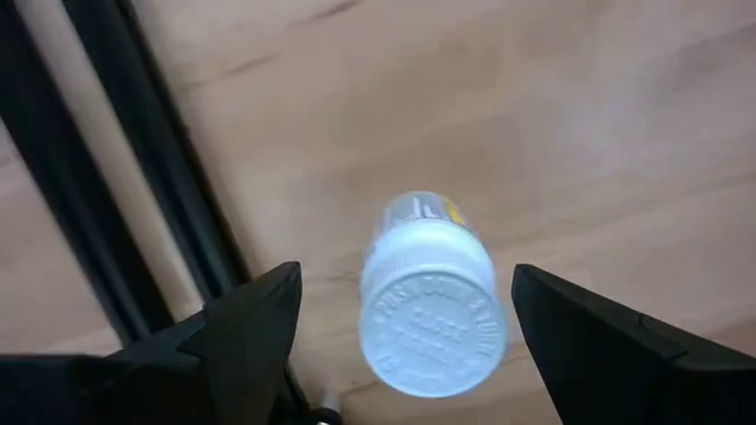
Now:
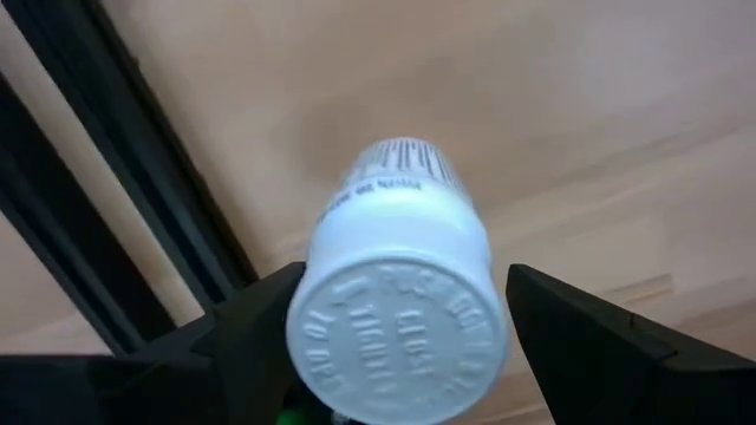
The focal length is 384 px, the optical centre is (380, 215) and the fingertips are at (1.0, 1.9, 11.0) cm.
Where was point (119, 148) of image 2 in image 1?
[167, 188]
